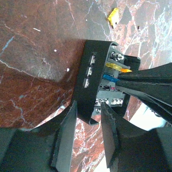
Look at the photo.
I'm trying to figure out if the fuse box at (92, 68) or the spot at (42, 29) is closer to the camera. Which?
the spot at (42, 29)
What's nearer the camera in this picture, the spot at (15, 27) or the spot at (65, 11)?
the spot at (15, 27)
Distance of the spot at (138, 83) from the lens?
12.6 cm
